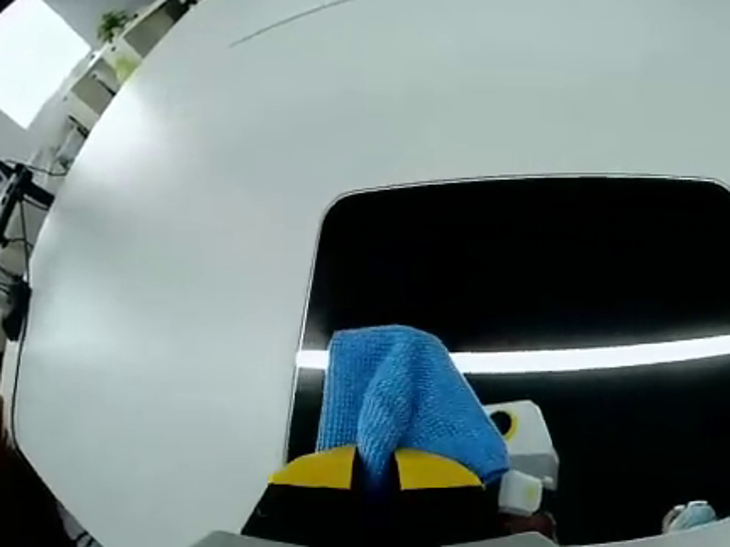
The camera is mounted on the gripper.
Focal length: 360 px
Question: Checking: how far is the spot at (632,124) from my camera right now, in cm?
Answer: Around 14.8 centimeters.

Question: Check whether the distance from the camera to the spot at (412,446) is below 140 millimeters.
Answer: yep

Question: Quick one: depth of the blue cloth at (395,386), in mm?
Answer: The depth is 107 millimeters.

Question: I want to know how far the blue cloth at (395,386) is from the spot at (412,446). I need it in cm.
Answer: ~2.0 centimeters

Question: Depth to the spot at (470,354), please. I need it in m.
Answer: It's 0.133 meters away.

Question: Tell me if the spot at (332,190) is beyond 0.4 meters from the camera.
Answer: nope

